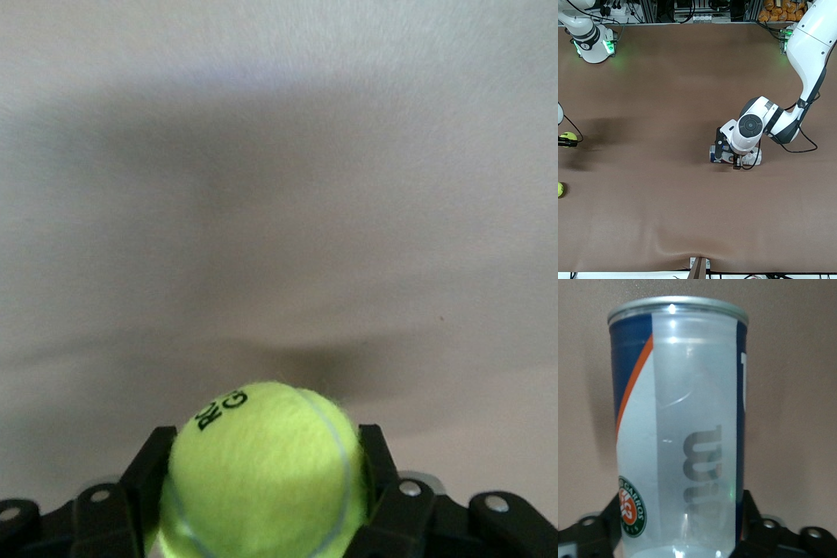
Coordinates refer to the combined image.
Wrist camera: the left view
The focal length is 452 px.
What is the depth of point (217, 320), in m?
0.182
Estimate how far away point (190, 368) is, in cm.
19.2
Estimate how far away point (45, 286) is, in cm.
17.6
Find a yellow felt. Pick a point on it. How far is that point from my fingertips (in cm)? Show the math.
Where the fingertips would meet: at (267, 444), depth ≈ 16.4 cm
Yellow felt: at (264, 472), depth ≈ 12.2 cm
Forward = object depth − fingertip depth = 12.2 − 16.4 = -4.2 cm
Right of the fingertips ≈ 0.2 cm
Down from the fingertips ≈ -0.8 cm
Distance = √(forward² + right² + down²) = √((-4.2)² + 0.2² + (-0.8)²) = 4.3 cm
